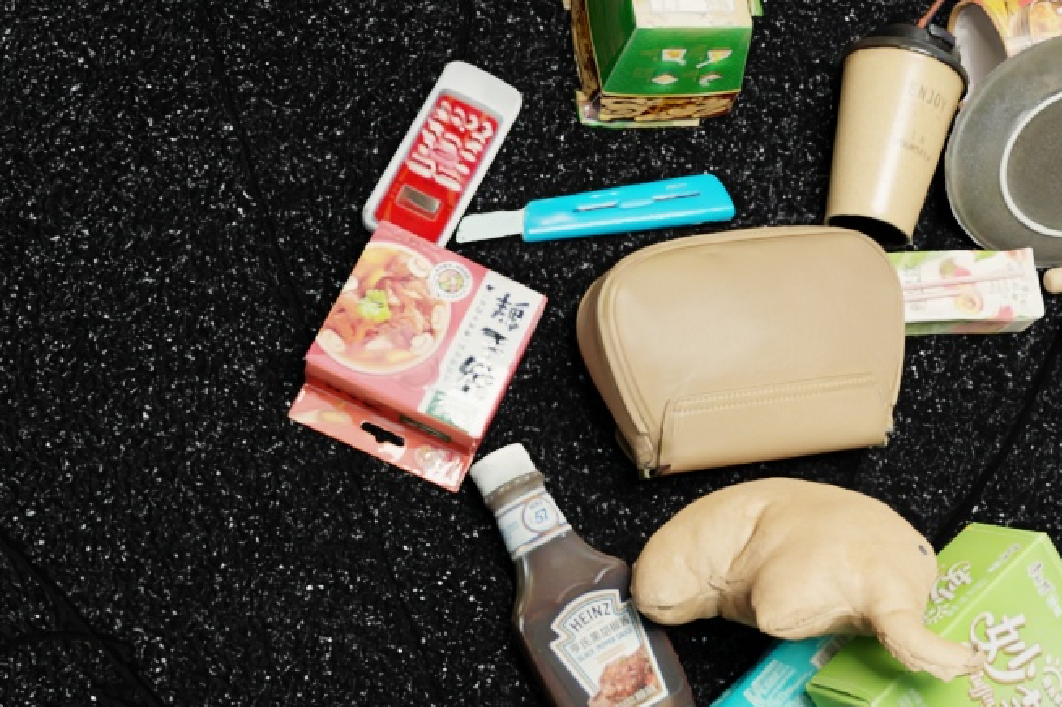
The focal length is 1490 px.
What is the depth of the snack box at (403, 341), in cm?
90.3
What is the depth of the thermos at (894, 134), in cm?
102.8
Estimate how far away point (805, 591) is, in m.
0.812
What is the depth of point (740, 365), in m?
0.891
